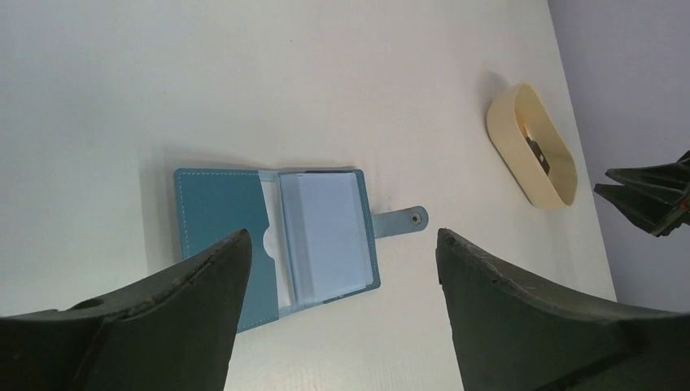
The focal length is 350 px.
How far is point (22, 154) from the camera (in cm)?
17.7
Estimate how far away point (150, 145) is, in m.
0.215
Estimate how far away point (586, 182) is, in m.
0.683
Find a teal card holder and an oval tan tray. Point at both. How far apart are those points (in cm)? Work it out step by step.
Teal card holder: pixel (303, 212), depth ≈ 26.5 cm
Oval tan tray: pixel (542, 181), depth ≈ 47.2 cm
Gap in the image plane ≈ 30.1 cm
Depth gap = 47.2 - 26.5 = 20.7 cm
Straight-line distance = sqrt(gap in the image plane^2 + depth gap^2) = sqrt(30.1^2 + 20.7^2) = 36.5 cm
